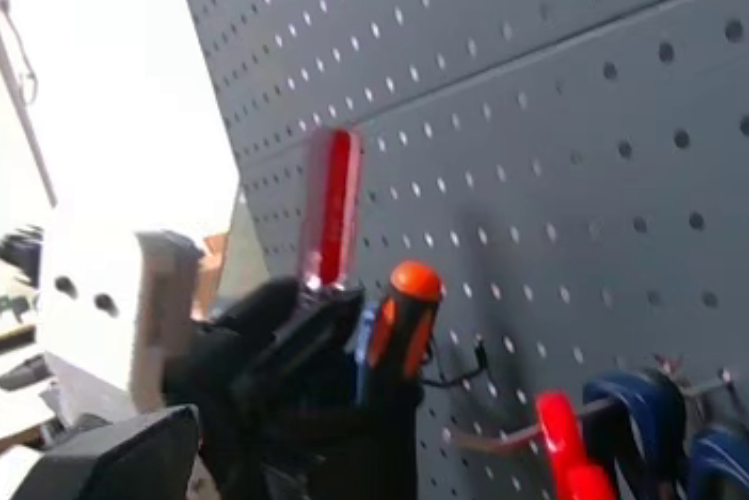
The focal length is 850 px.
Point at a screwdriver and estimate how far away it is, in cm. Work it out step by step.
Location: (400, 338)
Edges: (381, 400), (420, 262)
Apparent size = √((420 - 381)² + (400 - 262)²) = 143 px
Actual size ≈ 5.9 cm
Depth = focal length · actual size / apparent size = 850 · 5.9 / 143 = 35.1 cm
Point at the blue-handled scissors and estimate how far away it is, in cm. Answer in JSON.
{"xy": [683, 481], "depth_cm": 24.2}
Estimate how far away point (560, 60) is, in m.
0.26
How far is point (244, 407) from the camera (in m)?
0.31
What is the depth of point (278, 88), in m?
0.48
